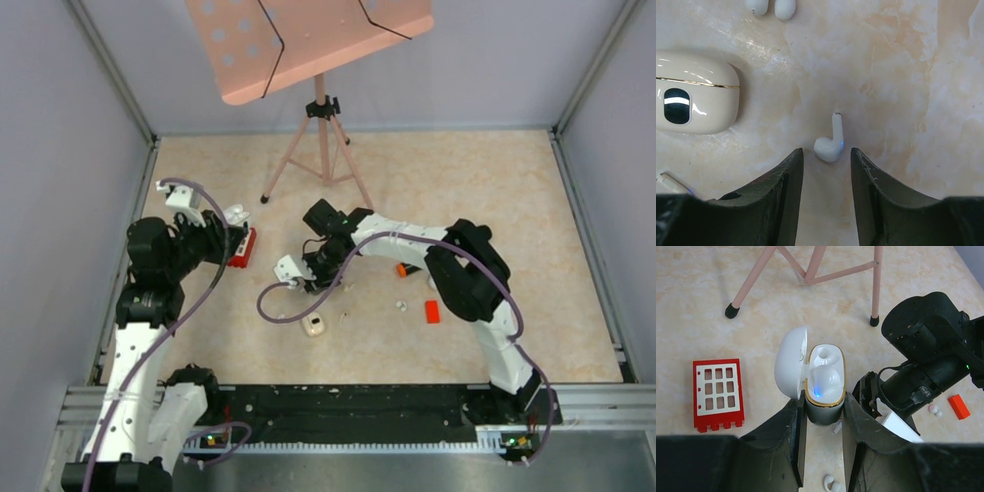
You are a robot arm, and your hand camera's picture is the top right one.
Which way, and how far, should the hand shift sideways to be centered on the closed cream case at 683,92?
left: 73 mm
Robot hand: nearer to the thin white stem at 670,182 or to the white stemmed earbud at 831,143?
the white stemmed earbud
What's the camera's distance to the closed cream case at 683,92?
113 mm
